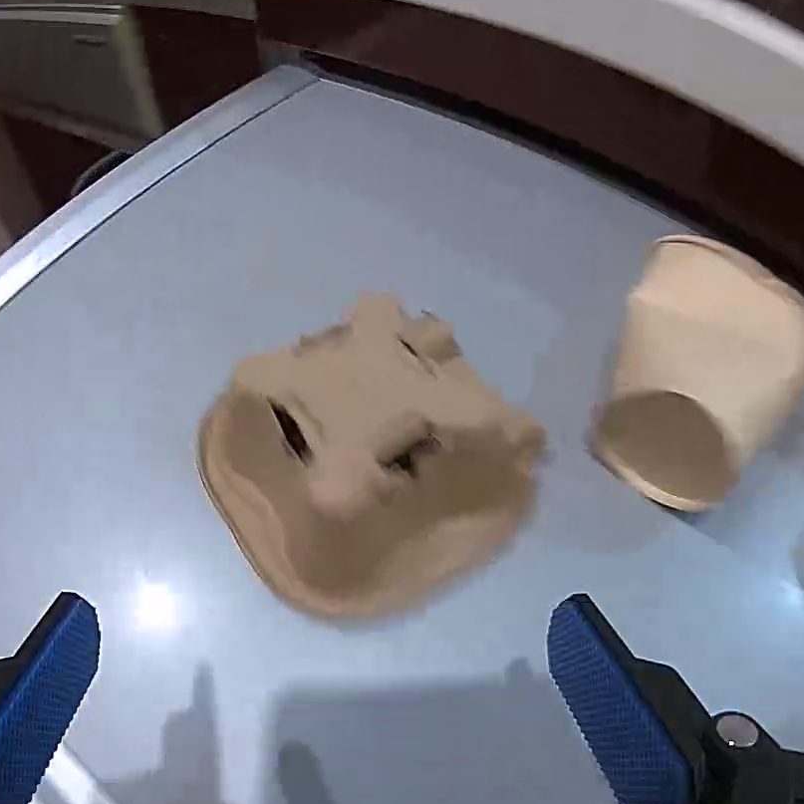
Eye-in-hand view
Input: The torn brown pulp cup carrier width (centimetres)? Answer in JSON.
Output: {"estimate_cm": 9.2}
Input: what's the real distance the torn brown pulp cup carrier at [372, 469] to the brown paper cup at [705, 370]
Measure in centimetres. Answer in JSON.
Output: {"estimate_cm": 11.0}
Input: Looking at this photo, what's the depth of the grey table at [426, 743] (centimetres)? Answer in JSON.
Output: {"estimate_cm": 16.3}
